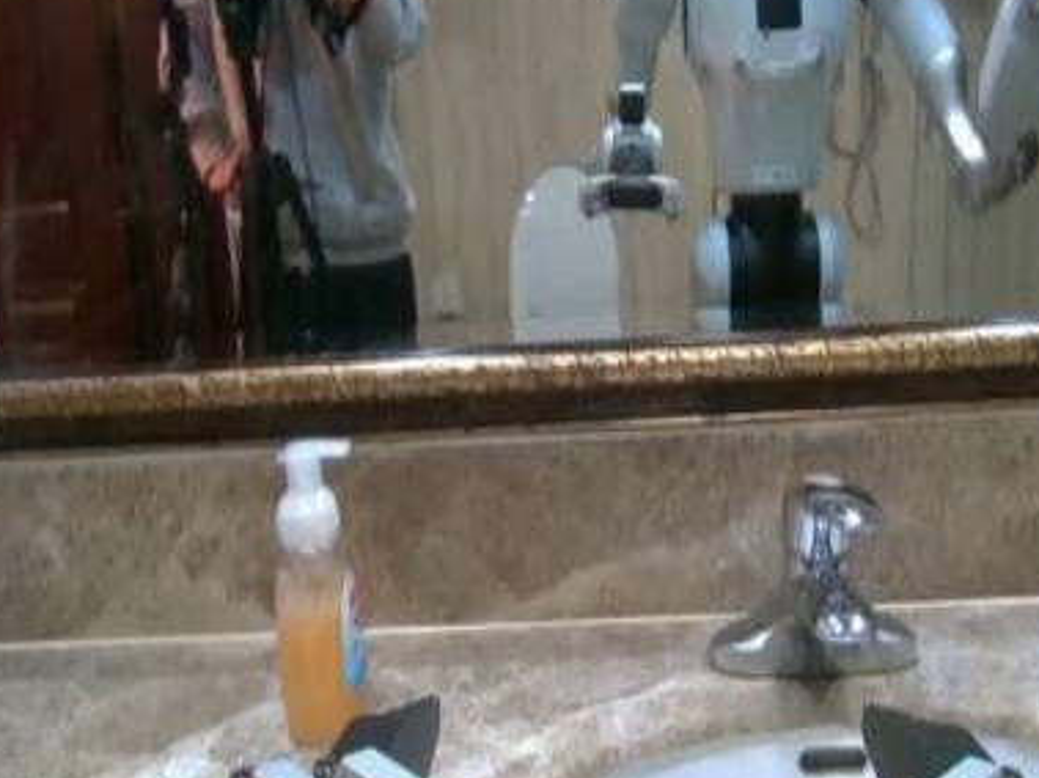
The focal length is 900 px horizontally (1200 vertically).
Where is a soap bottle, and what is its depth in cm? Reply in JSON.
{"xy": [317, 617], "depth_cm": 50.2}
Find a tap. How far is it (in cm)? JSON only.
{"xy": [817, 589], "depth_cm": 49.9}
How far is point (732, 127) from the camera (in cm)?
89.7
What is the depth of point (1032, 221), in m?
1.948
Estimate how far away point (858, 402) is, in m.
0.574
